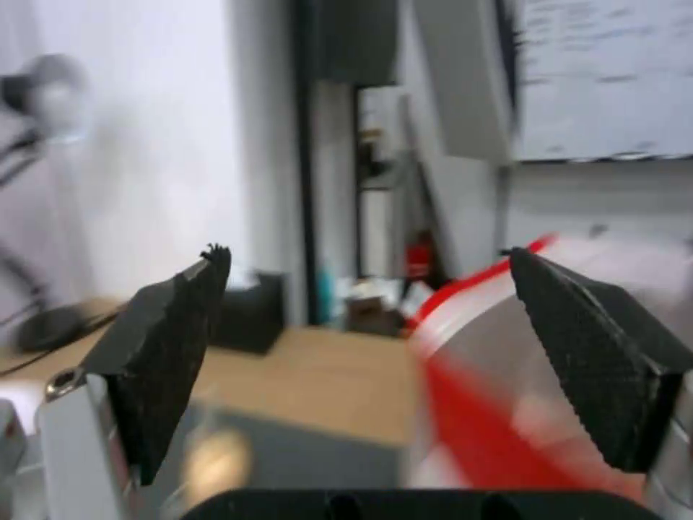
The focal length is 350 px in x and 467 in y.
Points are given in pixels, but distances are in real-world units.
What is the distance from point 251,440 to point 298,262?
53.0 cm

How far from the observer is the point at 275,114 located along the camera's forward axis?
33.74 inches

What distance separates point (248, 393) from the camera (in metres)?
0.627

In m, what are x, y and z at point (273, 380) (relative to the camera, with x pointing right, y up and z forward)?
(-0.136, -0.170, 0.652)

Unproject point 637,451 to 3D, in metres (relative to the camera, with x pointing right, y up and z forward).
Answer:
(0.063, -0.031, 0.076)

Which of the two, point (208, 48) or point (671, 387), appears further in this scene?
point (208, 48)

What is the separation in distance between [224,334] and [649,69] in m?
2.710

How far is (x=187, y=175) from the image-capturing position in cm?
80.1

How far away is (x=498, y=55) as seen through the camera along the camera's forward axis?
1.377m

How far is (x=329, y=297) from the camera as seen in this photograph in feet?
3.518

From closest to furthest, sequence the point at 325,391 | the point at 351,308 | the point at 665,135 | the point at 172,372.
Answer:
the point at 172,372 < the point at 325,391 < the point at 351,308 < the point at 665,135

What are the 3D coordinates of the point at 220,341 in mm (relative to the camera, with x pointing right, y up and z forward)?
(-260, -129, 726)

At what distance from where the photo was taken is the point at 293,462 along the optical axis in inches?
19.75

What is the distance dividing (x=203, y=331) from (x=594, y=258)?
0.856ft

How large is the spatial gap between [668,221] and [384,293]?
7.749ft

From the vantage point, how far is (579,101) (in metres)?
2.272

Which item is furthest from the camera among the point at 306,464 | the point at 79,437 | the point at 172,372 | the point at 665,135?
the point at 665,135

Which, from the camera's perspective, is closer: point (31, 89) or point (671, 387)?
point (671, 387)

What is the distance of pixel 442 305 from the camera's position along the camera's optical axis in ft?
0.730

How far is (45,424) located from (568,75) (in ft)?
9.189

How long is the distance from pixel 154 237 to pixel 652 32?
277.6cm

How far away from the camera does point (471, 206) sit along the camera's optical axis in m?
2.755

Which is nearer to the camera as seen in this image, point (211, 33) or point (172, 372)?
point (172, 372)
